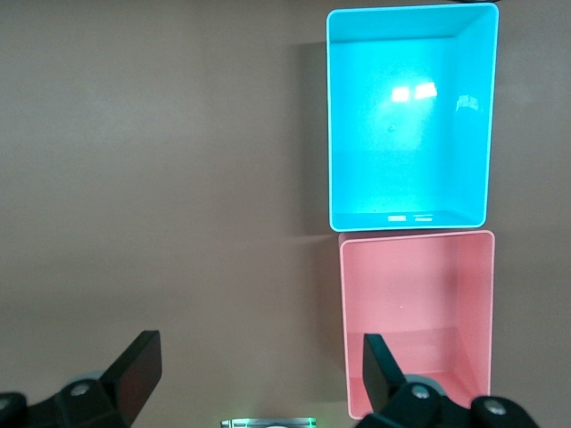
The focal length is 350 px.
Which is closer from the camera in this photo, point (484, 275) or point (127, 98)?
point (484, 275)

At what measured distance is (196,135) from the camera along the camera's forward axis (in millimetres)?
611

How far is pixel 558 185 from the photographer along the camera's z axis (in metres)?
0.609

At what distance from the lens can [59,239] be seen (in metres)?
0.646

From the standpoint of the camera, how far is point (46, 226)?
2.109 ft

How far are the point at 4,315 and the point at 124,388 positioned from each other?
76.0cm

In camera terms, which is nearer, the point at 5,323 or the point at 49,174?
the point at 49,174

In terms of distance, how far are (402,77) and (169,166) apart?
0.437m

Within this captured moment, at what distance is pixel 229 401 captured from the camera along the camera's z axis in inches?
27.19

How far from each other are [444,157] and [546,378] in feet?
1.577

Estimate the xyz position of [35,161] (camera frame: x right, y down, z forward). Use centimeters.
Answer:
(-46.2, -9.8, 62.5)

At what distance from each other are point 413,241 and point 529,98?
31.3cm

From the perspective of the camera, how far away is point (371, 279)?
64.4cm

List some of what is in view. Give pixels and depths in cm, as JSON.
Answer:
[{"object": "blue bin", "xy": [406, 116], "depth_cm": 59.8}]

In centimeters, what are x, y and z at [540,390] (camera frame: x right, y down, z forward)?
(49.4, 34.4, 67.0)

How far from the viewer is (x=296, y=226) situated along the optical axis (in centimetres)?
63.2

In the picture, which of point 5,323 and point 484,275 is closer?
point 484,275

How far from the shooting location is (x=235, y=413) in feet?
2.278
